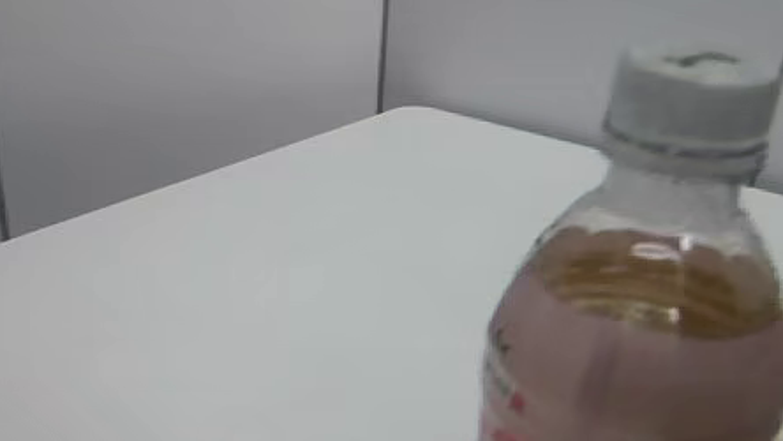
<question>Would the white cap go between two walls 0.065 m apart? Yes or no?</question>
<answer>yes</answer>
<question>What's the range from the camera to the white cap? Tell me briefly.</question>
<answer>0.149 m from the camera.</answer>
